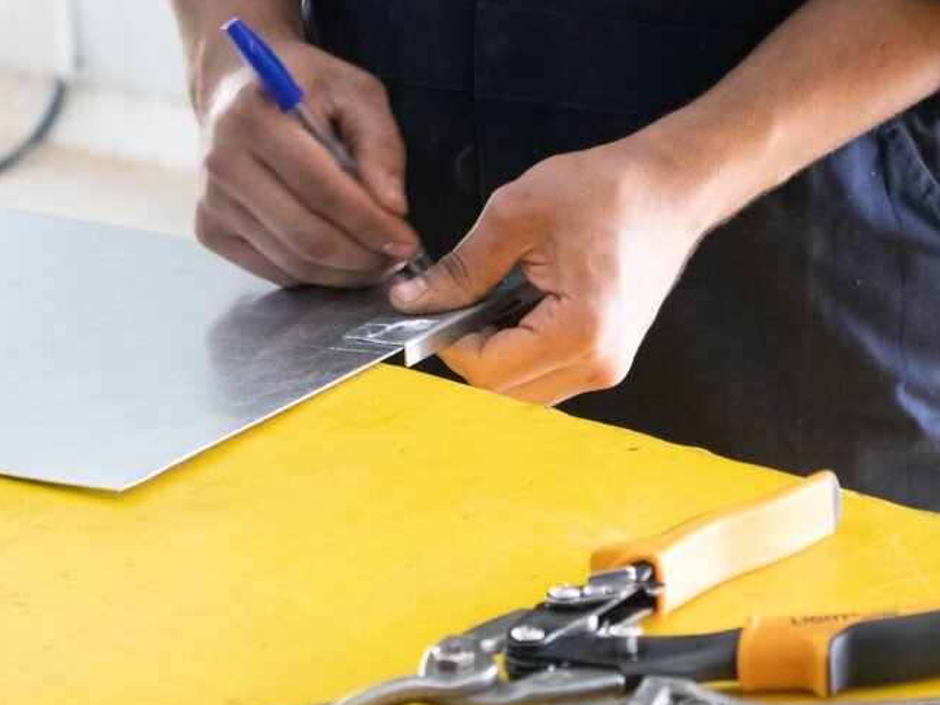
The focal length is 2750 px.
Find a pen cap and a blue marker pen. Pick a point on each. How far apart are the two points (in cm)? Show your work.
Pen cap: pixel (264, 64), depth ≈ 110.3 cm
Blue marker pen: pixel (297, 107), depth ≈ 111.6 cm
Difference across the image ≈ 1.9 cm
Depth difference = 111.6 - 110.3 = 1.3 cm
Total distance = √(difference across the image² + depth difference²) = √(1.9² + 1.3²) = 2.3 cm
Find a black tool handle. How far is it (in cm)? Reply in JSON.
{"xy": [834, 647], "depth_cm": 81.6}
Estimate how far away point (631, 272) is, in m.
1.023
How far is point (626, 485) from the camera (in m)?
0.945
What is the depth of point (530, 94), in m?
1.158
